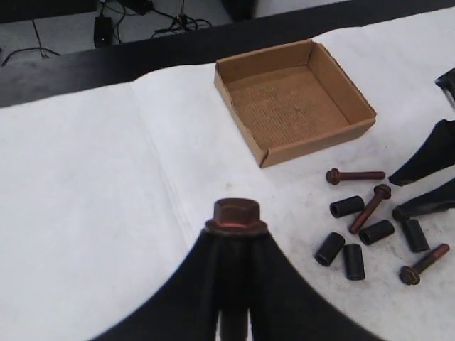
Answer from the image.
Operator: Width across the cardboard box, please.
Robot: ~16.5 cm
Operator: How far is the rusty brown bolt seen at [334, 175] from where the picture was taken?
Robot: ~40.8 cm
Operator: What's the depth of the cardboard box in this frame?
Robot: ~48.2 cm
